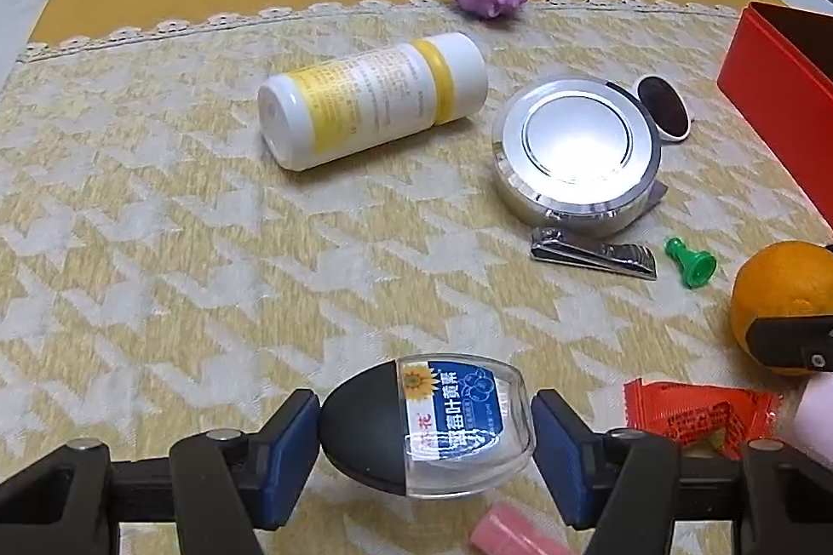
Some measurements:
Width-wise, the round silver tin at [575, 146] comes in at 7.4 cm.
The estimated depth of the round silver tin at [575, 146] from the camera is 26.9 cm.
